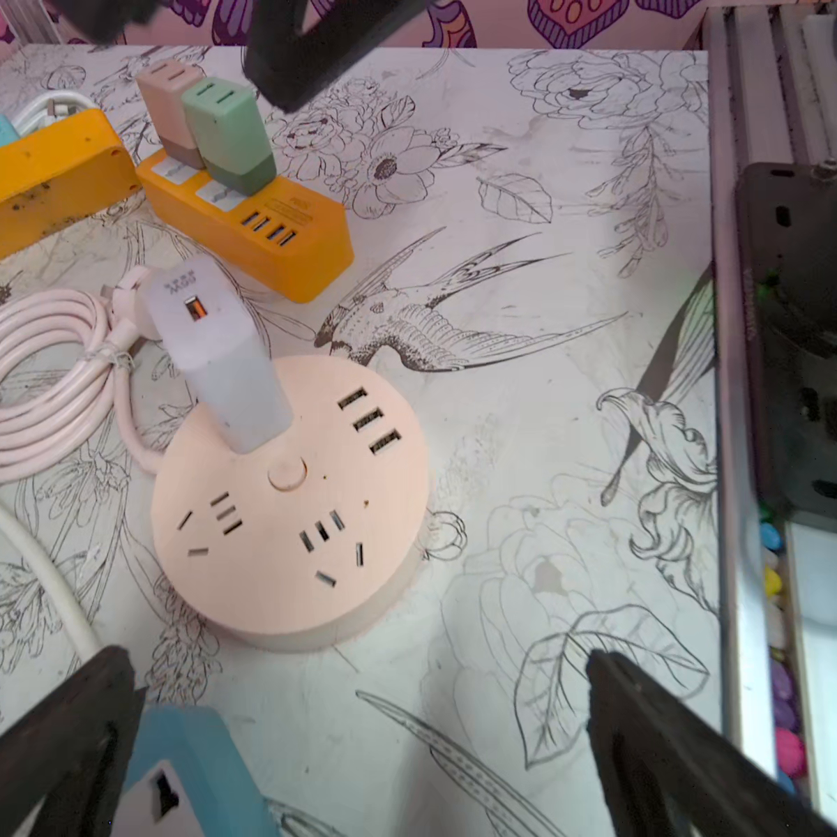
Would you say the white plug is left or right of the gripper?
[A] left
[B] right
A
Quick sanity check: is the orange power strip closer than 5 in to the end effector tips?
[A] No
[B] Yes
A
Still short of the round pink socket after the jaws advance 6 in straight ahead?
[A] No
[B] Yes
A
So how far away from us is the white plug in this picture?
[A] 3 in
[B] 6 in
B
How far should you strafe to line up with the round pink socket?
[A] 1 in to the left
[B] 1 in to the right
A
